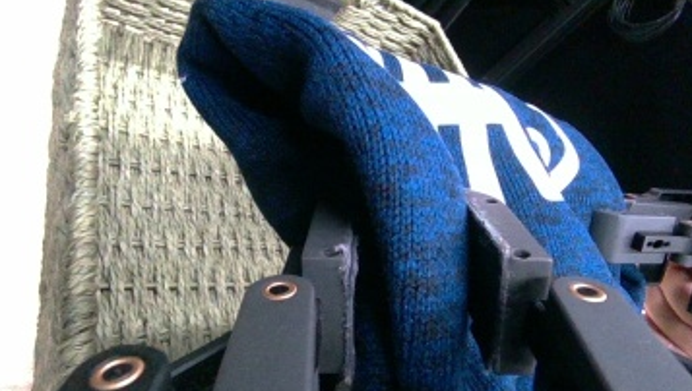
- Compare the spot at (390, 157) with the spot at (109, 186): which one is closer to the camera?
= spot at (390, 157)
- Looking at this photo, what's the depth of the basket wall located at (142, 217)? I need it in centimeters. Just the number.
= 24.3
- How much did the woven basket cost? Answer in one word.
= Unknown
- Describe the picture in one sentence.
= A dark gripper has its jaws around a blue knitted item with a white design, next to a woven basket, with another gripper-like device at the right edge.
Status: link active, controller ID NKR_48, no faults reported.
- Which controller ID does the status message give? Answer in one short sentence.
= The controller ID is NKR_48.
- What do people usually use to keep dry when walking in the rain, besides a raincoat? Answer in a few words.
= An umbrella
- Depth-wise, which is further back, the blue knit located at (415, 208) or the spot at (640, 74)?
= spot at (640, 74)
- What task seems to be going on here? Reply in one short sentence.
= A gripper seems to be moving a knitted item into or out of a basket.
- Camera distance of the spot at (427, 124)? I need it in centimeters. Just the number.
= 9.1
